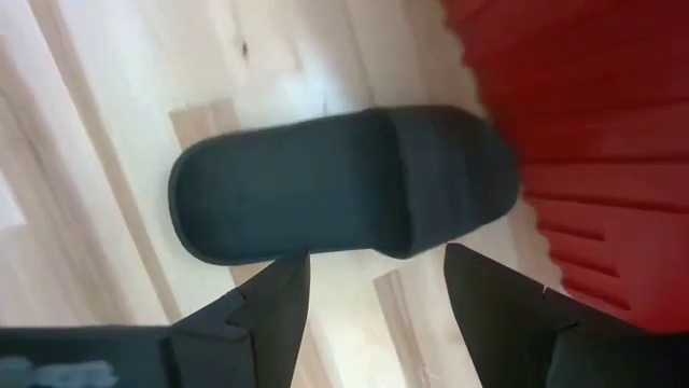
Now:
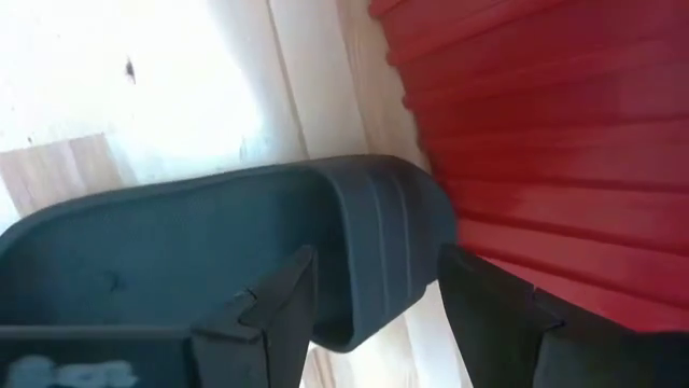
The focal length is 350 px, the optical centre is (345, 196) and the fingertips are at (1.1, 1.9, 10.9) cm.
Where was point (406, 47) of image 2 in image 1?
[459, 9]
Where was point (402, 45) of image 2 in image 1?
[455, 8]
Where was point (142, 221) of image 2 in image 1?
[256, 150]
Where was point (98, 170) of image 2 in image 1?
[226, 120]
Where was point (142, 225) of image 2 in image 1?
[256, 153]
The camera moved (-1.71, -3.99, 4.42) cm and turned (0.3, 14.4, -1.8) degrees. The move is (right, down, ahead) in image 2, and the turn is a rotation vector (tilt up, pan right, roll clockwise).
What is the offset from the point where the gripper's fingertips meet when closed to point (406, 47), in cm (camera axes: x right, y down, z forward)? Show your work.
Same point in image 1: (459, 9)
Lens distortion: small
Corrected for the turn = (459, 9) rotated by (-0.3, -14.4, 1.8) degrees = (373, 23)
Parallax in x = 373 - 406 = -33 px
Pixels from centre = 373 - 345 = 28 px
Depth = (focal length * move right - pixels from centre * move ahead) / parallax = (350 * (-1.71) - 28 * 4.42) / (-33) = (-598.5 - 123.76) / (-33) = -722.26 / (-33) = 21.9 cm
Right of the camera = (x - centre x) * depth / focal length = (406 - 345) * 21.9 / 350 = 3.8 cm
Down from the camera = (y - centre y) * depth / focal length = (47 - 196) * 21.9 / 350 = -9.3 cm
Offset = (right, down, depth) - fingertips = (3.8, -9.3, 21.9) - (1.1, 1.9, 10.9) = (2.7, -11.2, 11.0) cm
Would the fingertips close on that exact spot? no
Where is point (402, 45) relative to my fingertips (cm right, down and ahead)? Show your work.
Same point in image 1: (455, 8)
Lens distortion: small
Corrected for the turn = (455, 8) rotated by (-0.3, -14.4, 1.8) degrees = (369, 21)
Parallax in x = 369 - 402 = -33 px
Pixels from centre = 369 - 345 = 24 px
Depth = (focal length * move right - pixels from centre * move ahead) / parallax = (350 * (-1.71) - 24 * 4.42) / (-33) = (-598.5 - 106.08) / (-33) = -704.58 / (-33) = 21.4 cm
Right of the camera = (x - centre x) * depth / focal length = (402 - 345) * 21.4 / 350 = 3.5 cm
Down from the camera = (y - centre y) * depth / focal length = (45 - 196) * 21.4 / 350 = -9.2 cm
Offset = (right, down, depth) - fingertips = (3.5, -9.2, 21.4) - (1.1, 1.9, 10.9) = (2.4, -11.1, 10.5) cm
Would the fingertips close on that exact spot? no
